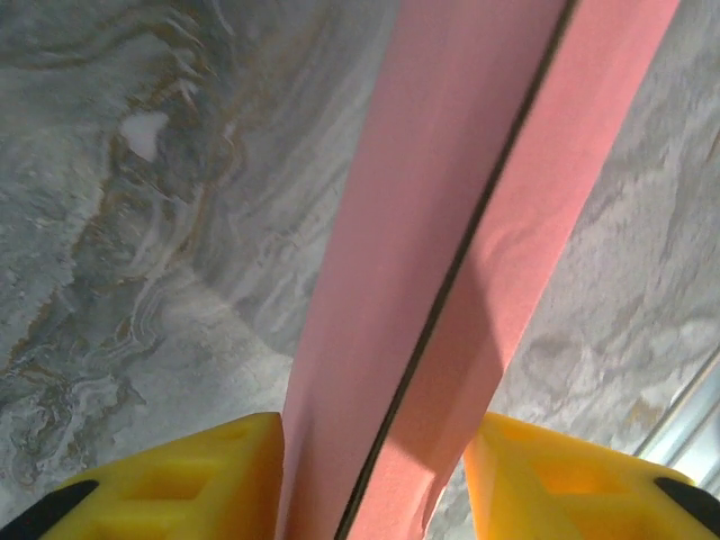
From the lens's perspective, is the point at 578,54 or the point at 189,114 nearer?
the point at 578,54

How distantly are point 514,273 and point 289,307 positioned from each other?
0.154 metres

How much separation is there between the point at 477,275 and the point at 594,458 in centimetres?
3.4

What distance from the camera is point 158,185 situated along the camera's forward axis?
0.194 m

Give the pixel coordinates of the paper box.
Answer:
[451, 169]

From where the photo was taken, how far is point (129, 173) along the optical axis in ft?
0.633

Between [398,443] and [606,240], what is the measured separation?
17.1 cm

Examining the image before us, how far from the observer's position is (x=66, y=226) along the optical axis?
0.655ft

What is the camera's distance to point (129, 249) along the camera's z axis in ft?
0.666

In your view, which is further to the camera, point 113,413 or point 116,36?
point 113,413

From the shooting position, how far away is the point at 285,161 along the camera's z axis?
0.630 feet

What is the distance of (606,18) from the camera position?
6.1 cm

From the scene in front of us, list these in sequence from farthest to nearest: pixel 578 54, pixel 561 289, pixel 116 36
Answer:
pixel 561 289 → pixel 116 36 → pixel 578 54

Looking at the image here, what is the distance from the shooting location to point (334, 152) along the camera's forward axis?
0.626 feet

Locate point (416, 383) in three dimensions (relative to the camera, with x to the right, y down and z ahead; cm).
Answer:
(0.9, 1.9, 7.5)

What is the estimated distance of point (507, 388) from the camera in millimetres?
227

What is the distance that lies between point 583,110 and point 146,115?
0.179 metres

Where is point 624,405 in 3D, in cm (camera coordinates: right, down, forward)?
(13.7, 7.1, 23.1)
